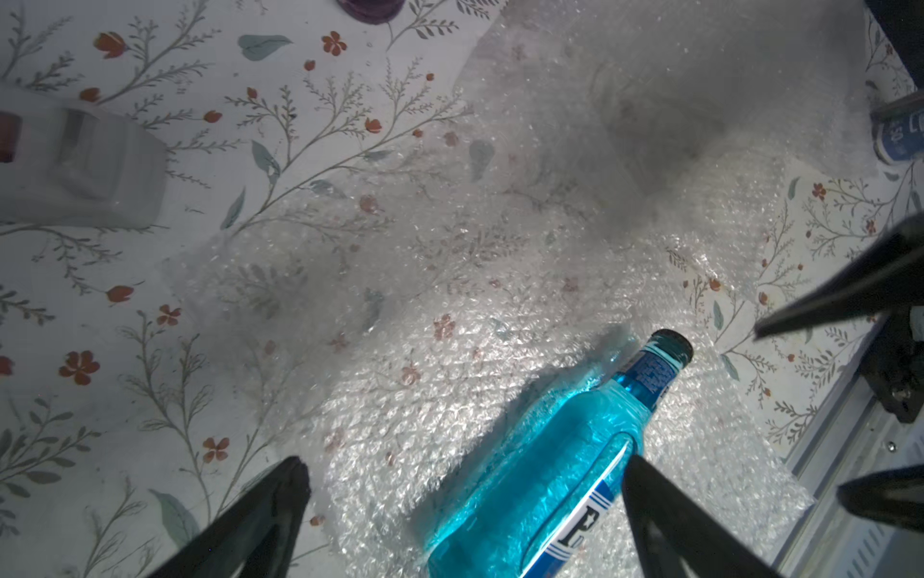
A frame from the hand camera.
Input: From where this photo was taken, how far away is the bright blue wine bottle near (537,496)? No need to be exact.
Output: about 0.17 meters
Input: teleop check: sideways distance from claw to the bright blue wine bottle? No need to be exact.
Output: 0.04 meters to the right
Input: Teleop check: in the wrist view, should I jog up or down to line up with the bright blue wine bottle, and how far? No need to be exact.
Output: 0.08 meters down
